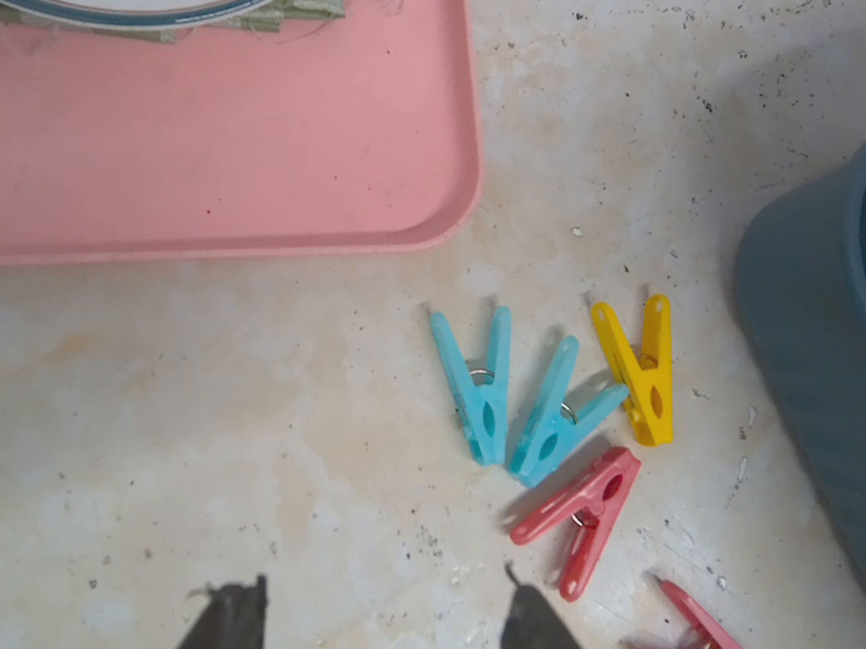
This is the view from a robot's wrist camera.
jaw tips to the thin teal clothespin at [482, 399] forward along the gripper's pointing direction (mm)	105
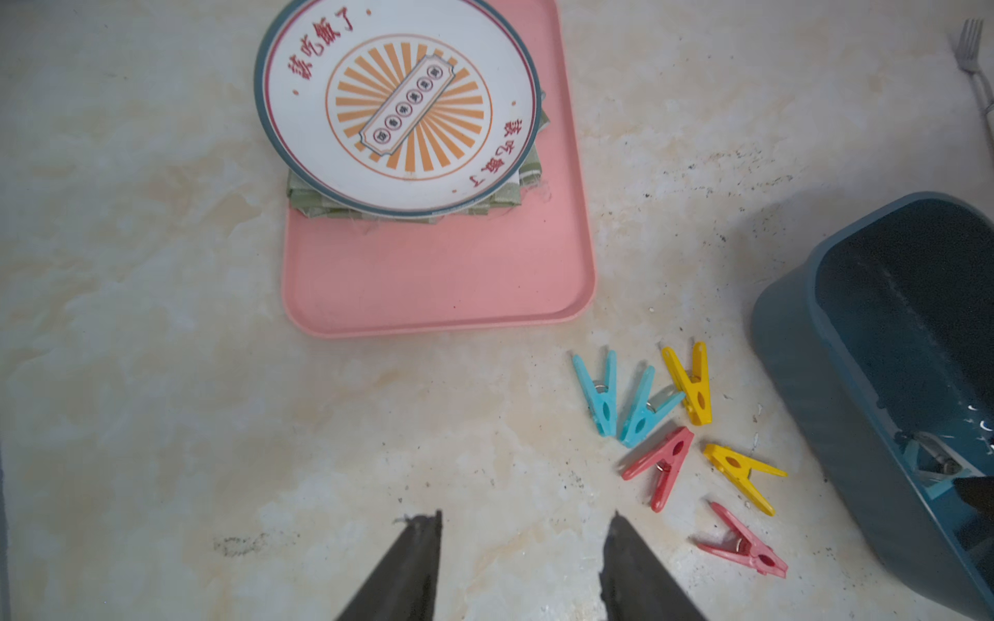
jaw tips to the printed round plate at [398, 102] forward along the gripper's pointing direction (mm)	247
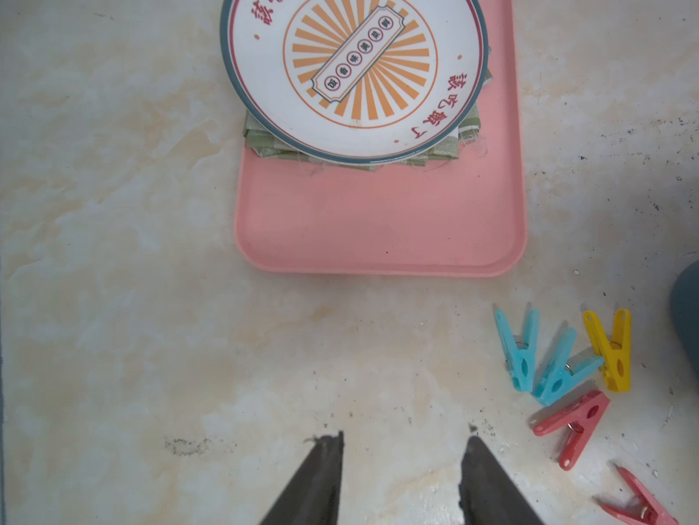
jaw tips to the printed round plate at [359, 77] forward along the gripper's pointing direction (mm)	212
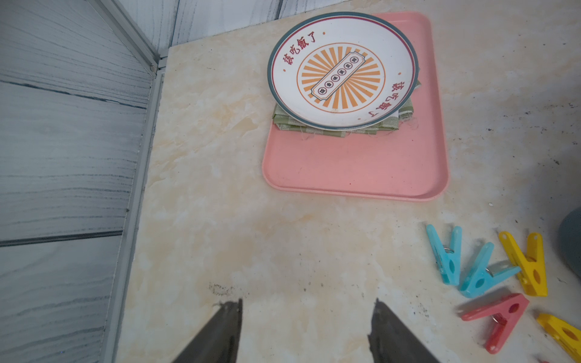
jaw tips to the pink tray at [394, 165] forward along the gripper's pointing direction (mm)	169
